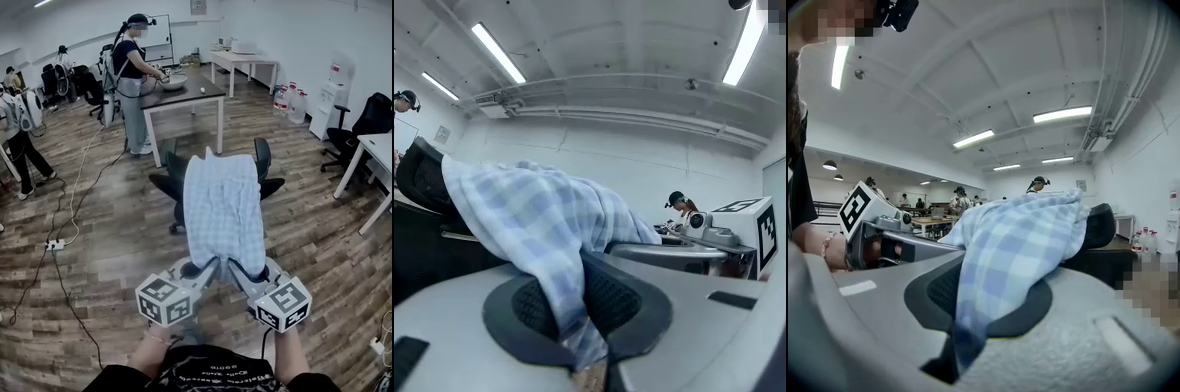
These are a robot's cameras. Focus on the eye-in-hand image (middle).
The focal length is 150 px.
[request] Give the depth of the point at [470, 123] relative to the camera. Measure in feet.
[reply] Approximately 12.9 feet
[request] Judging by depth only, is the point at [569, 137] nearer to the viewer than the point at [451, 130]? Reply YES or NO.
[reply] YES
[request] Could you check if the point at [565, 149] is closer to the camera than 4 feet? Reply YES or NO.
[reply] NO
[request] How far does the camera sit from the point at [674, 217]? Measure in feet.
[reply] Approximately 7.4 feet
